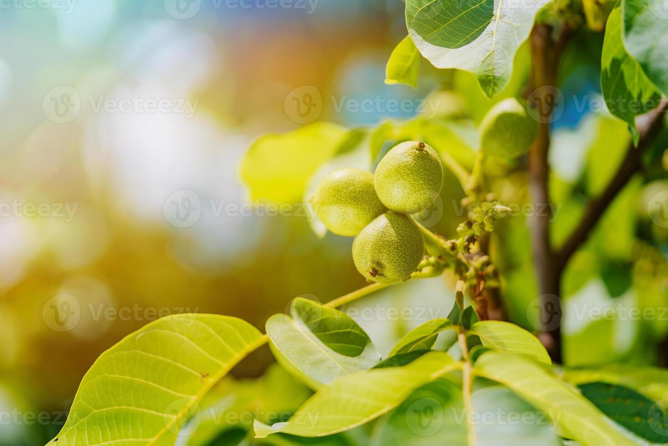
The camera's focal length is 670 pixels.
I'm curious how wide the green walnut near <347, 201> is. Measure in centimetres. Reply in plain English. The green walnut near <347, 201> has a width of 3.6 cm.
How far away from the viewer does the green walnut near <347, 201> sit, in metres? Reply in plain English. The green walnut near <347, 201> has a depth from the camera of 0.371 m.
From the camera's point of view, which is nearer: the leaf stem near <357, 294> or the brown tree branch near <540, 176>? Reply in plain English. Between the leaf stem near <357, 294> and the brown tree branch near <540, 176>, the one more in the foreground is the leaf stem.
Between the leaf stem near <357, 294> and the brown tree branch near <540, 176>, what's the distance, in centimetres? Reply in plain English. The brown tree branch near <540, 176> lies at a distance from the leaf stem near <357, 294> of about 18.3 cm.
